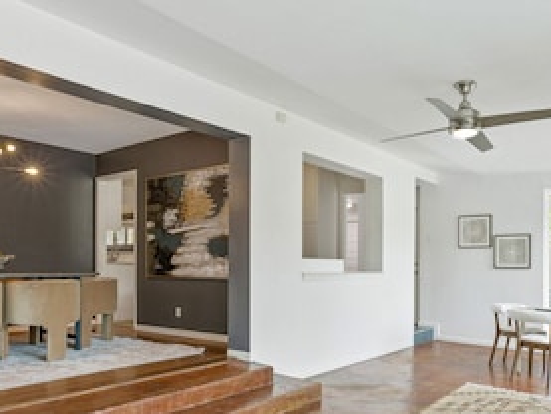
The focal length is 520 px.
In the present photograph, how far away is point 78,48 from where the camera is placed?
3.40m

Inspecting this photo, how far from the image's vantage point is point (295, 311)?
507 centimetres

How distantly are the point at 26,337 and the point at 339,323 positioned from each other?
3.54m

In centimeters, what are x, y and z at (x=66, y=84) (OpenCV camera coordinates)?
(-132, -74, 337)

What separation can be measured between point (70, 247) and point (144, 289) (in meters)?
1.27

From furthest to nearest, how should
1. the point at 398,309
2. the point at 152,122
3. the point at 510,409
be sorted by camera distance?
the point at 398,309 > the point at 152,122 > the point at 510,409

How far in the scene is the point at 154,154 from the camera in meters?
6.42

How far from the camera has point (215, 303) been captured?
571 cm

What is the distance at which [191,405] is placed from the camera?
3521 mm

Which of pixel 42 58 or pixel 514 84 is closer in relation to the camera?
pixel 42 58

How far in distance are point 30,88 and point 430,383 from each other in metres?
4.66

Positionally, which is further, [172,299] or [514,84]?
[172,299]

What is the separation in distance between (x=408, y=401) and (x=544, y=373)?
2155 mm

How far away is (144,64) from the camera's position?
3816 mm

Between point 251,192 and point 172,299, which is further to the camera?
point 172,299

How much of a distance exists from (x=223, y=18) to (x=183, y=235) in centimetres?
327

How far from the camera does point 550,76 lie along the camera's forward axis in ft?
13.4

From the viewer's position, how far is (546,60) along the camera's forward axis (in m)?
3.79

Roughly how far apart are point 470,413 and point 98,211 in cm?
535

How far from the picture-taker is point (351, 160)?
6128 mm

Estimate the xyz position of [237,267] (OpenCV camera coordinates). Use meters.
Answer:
(-0.33, 0.56, 4.49)

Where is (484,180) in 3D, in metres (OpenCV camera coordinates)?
(3.25, -0.36, 8.22)

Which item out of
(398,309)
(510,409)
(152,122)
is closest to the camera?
(510,409)
